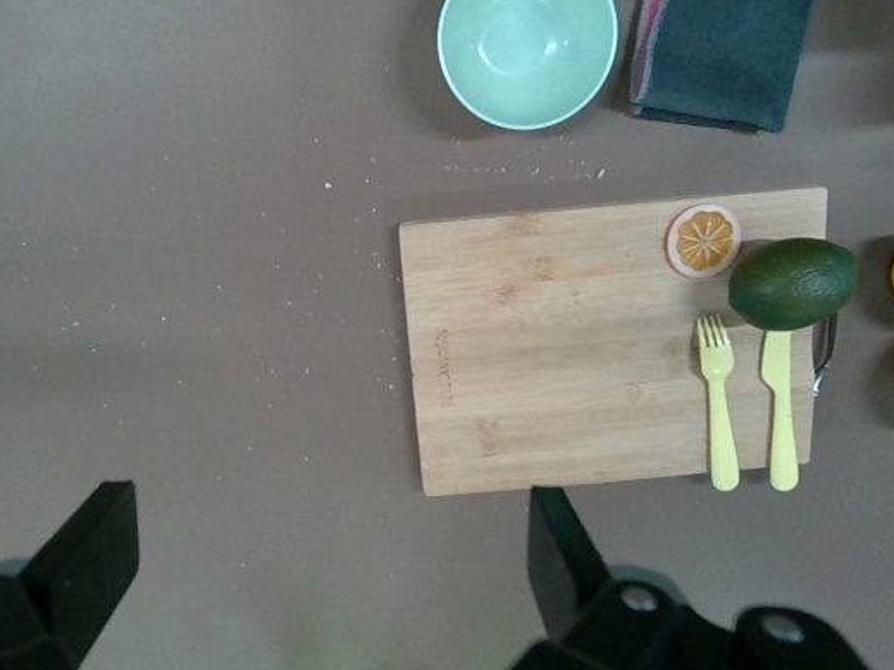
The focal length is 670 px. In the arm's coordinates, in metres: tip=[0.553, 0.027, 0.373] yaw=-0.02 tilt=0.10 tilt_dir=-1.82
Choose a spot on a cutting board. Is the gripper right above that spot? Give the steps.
Cutting board: at (548, 317)
Spot straight below the gripper: (375, 233)
Gap right in the picture ≈ 0.136 m
Gap up in the picture ≈ -0.066 m
Picture right, in the arm's axes = (cos(yaw), sin(yaw)) = (cos(-0.02), sin(-0.02)) = (1.000, -0.020)
Picture up, in the arm's axes = (-sin(yaw), cos(yaw)) = (0.020, 1.000)
Move = gap right × picture right + gap up × picture up = 0.136 × (1.000, -0.020) + (-0.066) × (0.020, 1.000) = (0.135, -0.069) m
Goal = tip + move = (0.553, 0.027) + (0.135, -0.069) = (0.688, -0.042) m
Length of the move = √(0.135² + (-0.069)²) = 0.152 m
Lined up (within 0.02 m)? 0.152 ≥ 0.02, so no
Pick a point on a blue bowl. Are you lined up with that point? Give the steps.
Blue bowl: at (526, 33)
Spot straight below the gripper: (375, 233)
Gap right in the picture ≈ 0.111 m
Gap up in the picture ≈ 0.149 m
Picture right, in the arm's axes = (cos(yaw), sin(yaw)) = (cos(-0.02), sin(-0.02)) = (1.000, -0.020)
Picture up, in the arm's axes = (-sin(yaw), cos(yaw)) = (0.020, 1.000)
Move = gap right × picture right + gap up × picture up = 0.111 × (1.000, -0.020) + 0.149 × (0.020, 1.000) = (0.114, 0.147) m
Goal = tip + move = (0.553, 0.027) + (0.114, 0.147) = (0.667, 0.174) m
Length of the move = √(0.114² + 0.147²) = 0.186 m
Lined up (within 0.02 m)? 0.186 ≥ 0.02, so no
